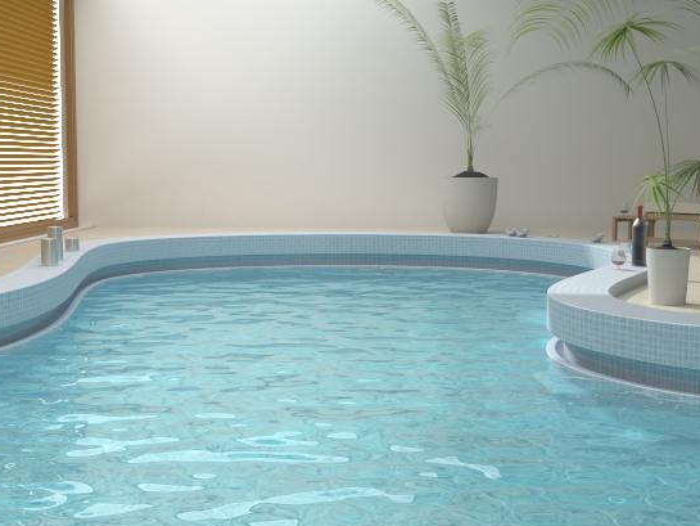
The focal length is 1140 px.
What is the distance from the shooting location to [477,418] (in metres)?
4.87

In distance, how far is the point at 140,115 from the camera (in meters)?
14.2

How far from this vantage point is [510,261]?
1137 cm

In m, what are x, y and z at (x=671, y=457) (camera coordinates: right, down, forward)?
(1.19, 0.72, 4.25)

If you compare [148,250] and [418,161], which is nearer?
[148,250]

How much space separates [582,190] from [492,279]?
4.00 m

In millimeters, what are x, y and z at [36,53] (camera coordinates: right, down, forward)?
(-3678, -2456, 13307)

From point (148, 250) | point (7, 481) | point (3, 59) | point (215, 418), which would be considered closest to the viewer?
point (7, 481)

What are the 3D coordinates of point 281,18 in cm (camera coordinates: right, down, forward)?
(-84, -301, 1402)

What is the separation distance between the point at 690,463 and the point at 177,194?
10772 millimetres

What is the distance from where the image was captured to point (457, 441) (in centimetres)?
447

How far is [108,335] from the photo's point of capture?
7174 millimetres

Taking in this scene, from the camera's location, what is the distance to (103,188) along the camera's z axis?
46.9 ft

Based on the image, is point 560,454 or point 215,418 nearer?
point 560,454

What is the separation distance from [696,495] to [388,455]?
1.11 meters

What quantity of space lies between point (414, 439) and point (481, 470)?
19.5 inches

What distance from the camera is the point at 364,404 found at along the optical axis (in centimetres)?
515

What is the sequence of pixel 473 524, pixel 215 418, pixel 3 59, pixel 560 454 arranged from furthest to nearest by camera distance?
pixel 3 59
pixel 215 418
pixel 560 454
pixel 473 524

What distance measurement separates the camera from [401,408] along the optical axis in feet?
16.6

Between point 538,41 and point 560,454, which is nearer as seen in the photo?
point 560,454

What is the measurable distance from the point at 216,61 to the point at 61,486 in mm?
10775

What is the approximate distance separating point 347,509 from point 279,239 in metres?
8.25

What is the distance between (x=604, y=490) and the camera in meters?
3.82
